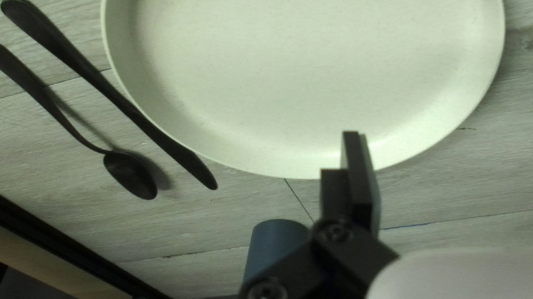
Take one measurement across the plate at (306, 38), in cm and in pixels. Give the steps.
True size ≈ 25.0 cm
Opposite edges: (107, 55), (501, 55)
Apparent size = 501 - 107 = 394 px
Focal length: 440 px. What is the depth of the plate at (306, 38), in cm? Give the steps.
Depth = focal length · true size / apparent size = 440 · 25.0 / 394 = 27.9 cm
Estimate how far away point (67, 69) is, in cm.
32.9
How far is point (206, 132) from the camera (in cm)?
36.9
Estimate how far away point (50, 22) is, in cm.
29.5
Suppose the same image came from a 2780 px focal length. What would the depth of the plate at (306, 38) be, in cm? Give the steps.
Depth = focal length · true size / apparent size = 2780 · 25.0 / 394 = 176.4 cm
